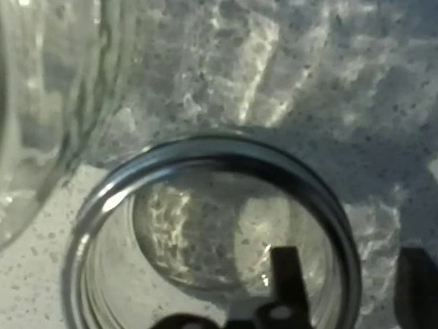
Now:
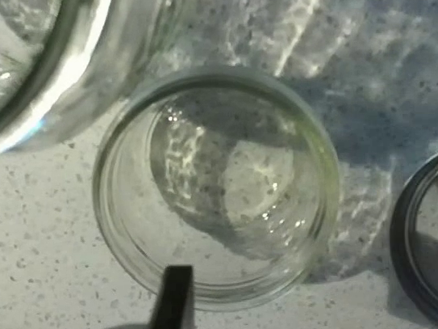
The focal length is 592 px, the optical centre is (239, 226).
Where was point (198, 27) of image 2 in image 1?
[148, 82]
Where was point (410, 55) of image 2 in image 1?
[381, 79]
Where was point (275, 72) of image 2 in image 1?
[240, 116]
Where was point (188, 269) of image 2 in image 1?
moved
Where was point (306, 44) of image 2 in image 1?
[268, 81]
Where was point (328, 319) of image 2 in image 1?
out of view
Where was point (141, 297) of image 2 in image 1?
out of view
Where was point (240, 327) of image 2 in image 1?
out of view
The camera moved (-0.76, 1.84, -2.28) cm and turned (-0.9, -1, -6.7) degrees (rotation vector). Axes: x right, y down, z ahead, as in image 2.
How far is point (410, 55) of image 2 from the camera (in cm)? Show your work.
In image 1: (381, 79)
Lens distortion: small
Without the rotation = (381, 79) rotated by (0.9, 1, 6.7) degrees = (409, 87)
Disparity in y = 87 - 55 = 32 px
Pixels from centre = 87 - 226 = -139 px
Depth = (focal length · move down - pixels from centre · move ahead) / disparity = (592 · 1.84 - (-139) · (-2.28)) / 32 = (1089.28 - 316.92) / 32 = 772.36 / 32 = 24.1 cm
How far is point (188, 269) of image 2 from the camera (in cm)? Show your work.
In image 1: it moved, so can't triangulate
Depth ≈ 15.3 cm
